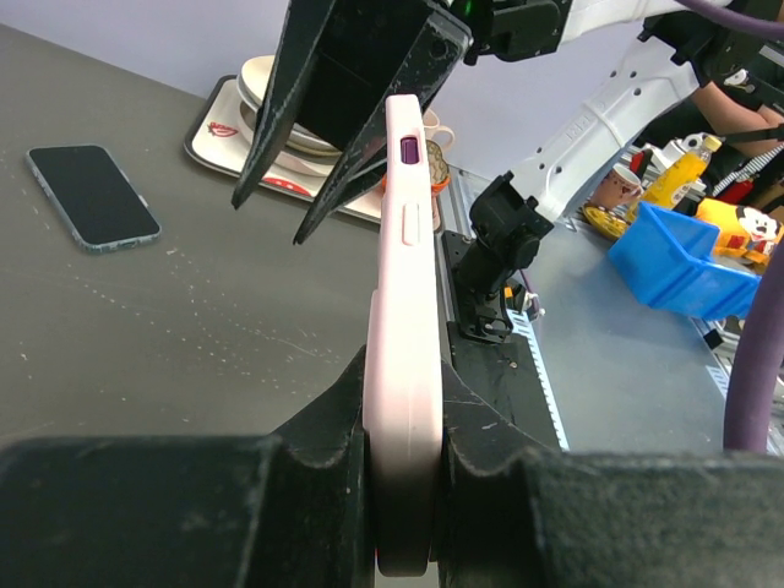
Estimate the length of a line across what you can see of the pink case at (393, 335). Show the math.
Real span ~ 1.3 cm
Edges: (368, 335), (437, 335)
Apparent span = 437 - 368 = 69 px
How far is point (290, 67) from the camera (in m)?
0.223
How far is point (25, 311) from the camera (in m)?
0.373
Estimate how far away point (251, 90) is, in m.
0.610
